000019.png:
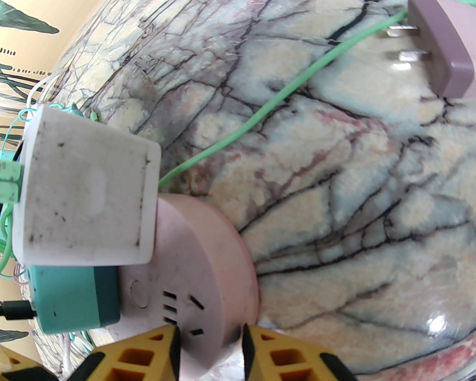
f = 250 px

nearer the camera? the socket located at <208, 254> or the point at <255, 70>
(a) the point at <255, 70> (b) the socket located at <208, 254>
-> b
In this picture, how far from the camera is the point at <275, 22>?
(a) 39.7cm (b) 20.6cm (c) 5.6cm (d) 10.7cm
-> d
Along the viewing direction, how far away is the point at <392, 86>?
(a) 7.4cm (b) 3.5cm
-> a
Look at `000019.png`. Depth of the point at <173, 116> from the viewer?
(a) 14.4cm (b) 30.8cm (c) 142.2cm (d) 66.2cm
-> a
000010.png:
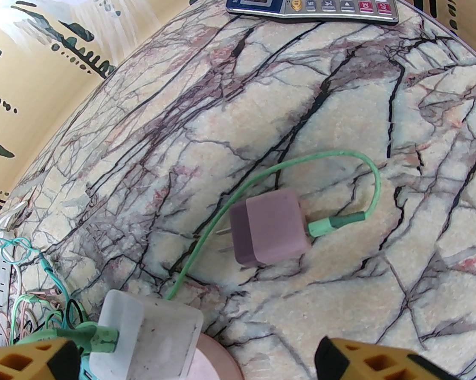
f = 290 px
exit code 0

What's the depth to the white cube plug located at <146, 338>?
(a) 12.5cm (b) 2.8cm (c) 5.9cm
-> a
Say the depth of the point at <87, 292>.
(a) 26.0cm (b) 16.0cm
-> a
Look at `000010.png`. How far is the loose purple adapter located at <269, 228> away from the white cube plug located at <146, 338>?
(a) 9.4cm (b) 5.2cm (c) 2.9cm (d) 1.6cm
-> a
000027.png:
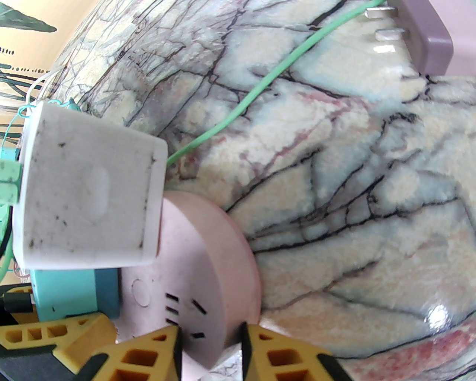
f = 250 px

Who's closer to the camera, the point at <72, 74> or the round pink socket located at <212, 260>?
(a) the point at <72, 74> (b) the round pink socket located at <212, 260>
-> b
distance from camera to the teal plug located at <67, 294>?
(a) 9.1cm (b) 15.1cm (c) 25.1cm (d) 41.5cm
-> a
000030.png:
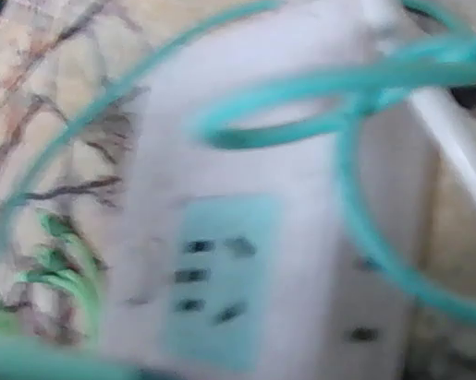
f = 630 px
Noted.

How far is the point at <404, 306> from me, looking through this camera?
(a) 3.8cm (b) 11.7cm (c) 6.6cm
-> b
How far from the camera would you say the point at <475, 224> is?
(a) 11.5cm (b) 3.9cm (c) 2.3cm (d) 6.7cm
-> a
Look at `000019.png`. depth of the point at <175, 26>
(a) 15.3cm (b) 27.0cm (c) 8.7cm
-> a
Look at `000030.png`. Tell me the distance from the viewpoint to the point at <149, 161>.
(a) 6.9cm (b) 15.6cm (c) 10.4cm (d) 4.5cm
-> b
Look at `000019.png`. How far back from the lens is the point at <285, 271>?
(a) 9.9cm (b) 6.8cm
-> a
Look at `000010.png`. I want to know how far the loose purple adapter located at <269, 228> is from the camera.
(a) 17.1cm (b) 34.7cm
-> a
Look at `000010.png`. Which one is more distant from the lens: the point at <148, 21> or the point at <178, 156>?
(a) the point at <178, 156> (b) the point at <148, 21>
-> b
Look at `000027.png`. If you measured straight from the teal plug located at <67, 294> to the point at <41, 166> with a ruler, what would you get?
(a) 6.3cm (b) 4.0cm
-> a
